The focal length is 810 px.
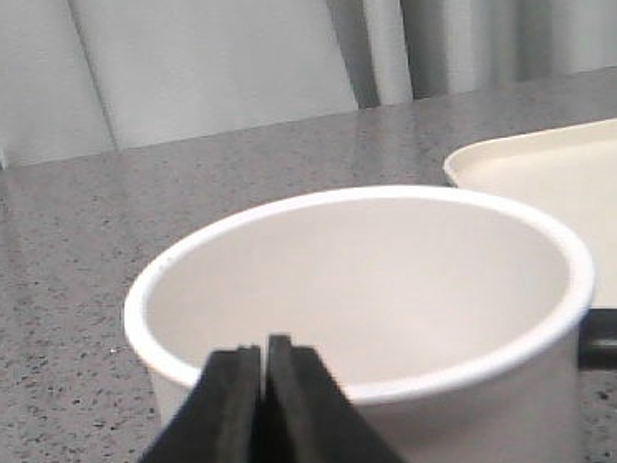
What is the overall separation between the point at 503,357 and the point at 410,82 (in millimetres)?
547

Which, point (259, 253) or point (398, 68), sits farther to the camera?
point (398, 68)

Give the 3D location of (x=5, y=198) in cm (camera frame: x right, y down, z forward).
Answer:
(-20.7, -2.3, 54.6)

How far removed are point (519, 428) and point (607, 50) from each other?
1.874 ft

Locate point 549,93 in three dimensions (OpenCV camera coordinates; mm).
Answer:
(172, -98, 591)

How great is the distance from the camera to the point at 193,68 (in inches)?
24.04

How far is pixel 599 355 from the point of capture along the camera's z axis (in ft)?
0.485

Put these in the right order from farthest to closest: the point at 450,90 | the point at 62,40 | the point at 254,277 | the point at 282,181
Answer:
the point at 450,90
the point at 62,40
the point at 282,181
the point at 254,277

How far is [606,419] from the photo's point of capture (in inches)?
10.05

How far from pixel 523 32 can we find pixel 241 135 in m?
0.250

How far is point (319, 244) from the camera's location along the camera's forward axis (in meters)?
0.212

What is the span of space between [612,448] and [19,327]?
0.251m

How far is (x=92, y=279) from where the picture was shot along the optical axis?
0.404 meters

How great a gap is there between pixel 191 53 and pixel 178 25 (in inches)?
0.89

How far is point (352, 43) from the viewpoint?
2.074ft

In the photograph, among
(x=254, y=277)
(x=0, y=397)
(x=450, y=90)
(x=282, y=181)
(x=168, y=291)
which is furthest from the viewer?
(x=450, y=90)

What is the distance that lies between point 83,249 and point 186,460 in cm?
37.8

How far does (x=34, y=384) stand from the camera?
31.7 cm

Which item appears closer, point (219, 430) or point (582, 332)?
point (219, 430)

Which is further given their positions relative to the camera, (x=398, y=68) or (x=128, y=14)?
(x=398, y=68)

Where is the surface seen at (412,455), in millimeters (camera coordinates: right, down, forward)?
(16, 35, 131)

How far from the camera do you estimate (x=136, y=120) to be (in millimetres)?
622

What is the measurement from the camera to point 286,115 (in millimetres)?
630
